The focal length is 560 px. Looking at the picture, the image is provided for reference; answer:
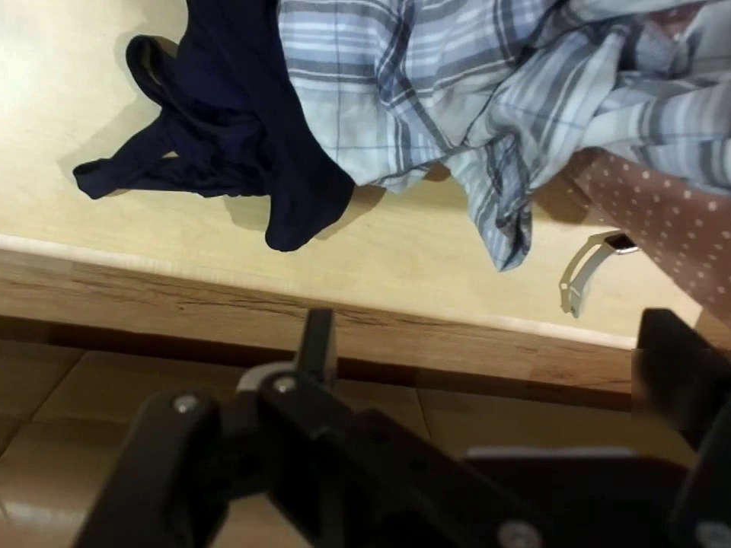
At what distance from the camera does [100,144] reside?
1.720ft

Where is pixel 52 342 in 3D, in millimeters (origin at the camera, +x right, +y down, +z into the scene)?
(-579, 128, 1058)

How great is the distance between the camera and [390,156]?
0.44m

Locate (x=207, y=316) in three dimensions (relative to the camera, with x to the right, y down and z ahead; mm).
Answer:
(-301, 81, 1079)

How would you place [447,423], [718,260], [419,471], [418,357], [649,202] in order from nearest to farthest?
[419,471] → [718,260] → [649,202] → [447,423] → [418,357]

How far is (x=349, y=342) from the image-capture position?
3.692 ft

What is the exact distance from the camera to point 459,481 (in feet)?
0.26

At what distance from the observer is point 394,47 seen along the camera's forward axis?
395 millimetres

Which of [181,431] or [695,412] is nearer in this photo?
[181,431]

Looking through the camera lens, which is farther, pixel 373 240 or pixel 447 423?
pixel 447 423

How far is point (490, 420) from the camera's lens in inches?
38.83

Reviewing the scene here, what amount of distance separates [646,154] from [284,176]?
27.6 centimetres

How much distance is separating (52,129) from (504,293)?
1.553 feet

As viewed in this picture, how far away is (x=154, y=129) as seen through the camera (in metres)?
0.48

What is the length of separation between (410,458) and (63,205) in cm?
54.9

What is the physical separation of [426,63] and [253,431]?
0.30 m

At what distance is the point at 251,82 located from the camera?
0.42 metres

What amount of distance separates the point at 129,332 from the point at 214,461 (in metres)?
1.06

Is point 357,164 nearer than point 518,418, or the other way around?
point 357,164

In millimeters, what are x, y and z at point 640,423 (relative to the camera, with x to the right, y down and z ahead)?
(567, 308, 1129)

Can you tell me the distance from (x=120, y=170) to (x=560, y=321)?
1.581 ft

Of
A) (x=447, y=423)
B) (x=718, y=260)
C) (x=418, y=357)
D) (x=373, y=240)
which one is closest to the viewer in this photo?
(x=718, y=260)

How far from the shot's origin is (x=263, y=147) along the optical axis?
46.0 centimetres
